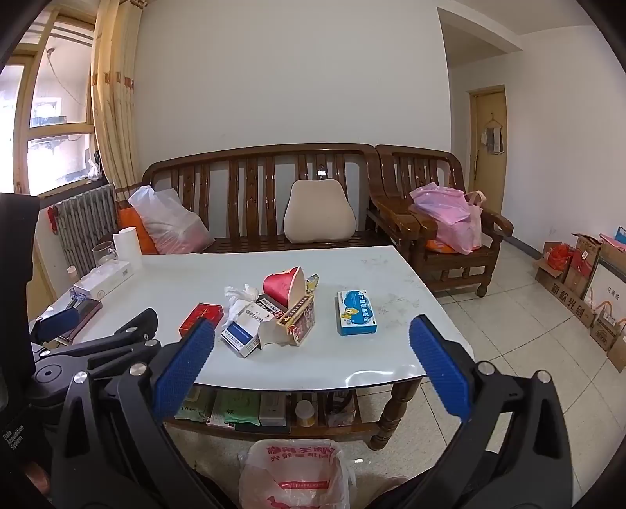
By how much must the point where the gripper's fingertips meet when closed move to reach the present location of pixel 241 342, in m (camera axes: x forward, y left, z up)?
(0.215, 0.113, -0.104)

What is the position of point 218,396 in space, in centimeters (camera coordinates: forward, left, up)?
(57.4, 27.9, -42.4)

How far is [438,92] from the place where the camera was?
1348mm

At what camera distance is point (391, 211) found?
112.4 centimetres

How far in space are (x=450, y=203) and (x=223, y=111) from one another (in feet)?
4.903

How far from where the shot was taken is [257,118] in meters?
1.382

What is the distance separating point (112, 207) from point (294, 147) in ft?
4.168

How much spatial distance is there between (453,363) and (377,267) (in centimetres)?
55.7

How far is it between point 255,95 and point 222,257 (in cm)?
122.4

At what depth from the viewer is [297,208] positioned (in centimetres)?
135.3

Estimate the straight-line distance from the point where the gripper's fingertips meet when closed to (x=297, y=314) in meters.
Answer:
0.239

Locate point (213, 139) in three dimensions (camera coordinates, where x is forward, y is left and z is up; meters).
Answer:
(1.408, 0.677, 0.755)

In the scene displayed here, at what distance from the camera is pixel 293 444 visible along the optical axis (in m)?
0.438

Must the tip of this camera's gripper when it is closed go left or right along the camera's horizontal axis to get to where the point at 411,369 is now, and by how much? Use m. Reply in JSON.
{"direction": "right", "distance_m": 0.146}

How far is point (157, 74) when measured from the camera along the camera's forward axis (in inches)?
44.72

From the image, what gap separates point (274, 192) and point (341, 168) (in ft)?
1.506

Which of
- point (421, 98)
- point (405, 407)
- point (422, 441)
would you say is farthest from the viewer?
point (421, 98)

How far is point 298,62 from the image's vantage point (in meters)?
1.245

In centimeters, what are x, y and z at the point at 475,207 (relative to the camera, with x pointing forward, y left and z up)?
(106.5, -87.2, 23.7)

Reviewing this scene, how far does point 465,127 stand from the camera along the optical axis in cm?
260.6

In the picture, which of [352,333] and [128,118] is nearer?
[352,333]

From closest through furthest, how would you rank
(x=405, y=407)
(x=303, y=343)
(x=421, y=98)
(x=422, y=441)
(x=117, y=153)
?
(x=303, y=343)
(x=405, y=407)
(x=422, y=441)
(x=117, y=153)
(x=421, y=98)

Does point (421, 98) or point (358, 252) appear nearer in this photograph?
point (358, 252)

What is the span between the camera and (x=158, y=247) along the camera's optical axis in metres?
1.083

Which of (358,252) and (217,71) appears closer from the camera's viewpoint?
(358,252)

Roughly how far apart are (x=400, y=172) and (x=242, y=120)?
3.657 feet

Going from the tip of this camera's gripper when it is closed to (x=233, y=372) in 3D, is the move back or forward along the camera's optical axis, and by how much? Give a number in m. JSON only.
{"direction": "forward", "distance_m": 0.186}
